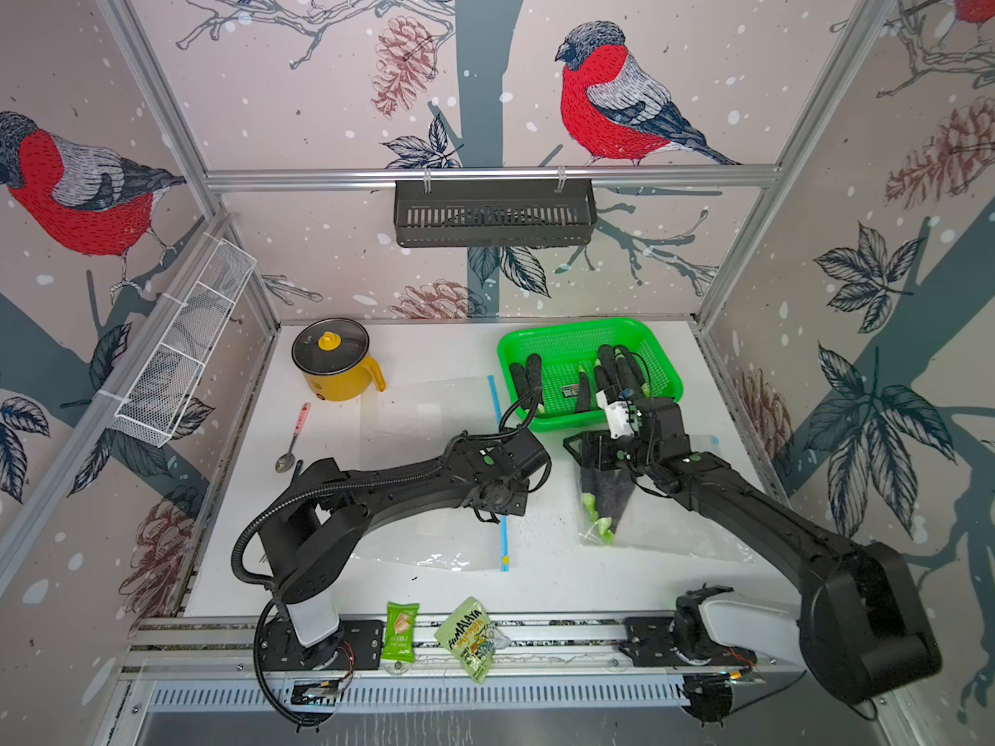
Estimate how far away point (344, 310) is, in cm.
125.1
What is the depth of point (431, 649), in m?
0.75
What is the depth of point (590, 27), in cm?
78.3
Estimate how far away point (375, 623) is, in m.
0.76
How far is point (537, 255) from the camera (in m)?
1.14
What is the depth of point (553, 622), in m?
0.78
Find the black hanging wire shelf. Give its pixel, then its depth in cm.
(461, 214), 108.3 cm
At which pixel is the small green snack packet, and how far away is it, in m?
(400, 644), 0.735 m
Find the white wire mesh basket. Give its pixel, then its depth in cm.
(163, 382), 82.8 cm
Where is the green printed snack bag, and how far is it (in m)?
(467, 630), 0.753 m
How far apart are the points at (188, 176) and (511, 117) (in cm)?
66.1
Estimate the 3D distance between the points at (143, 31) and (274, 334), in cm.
69.7
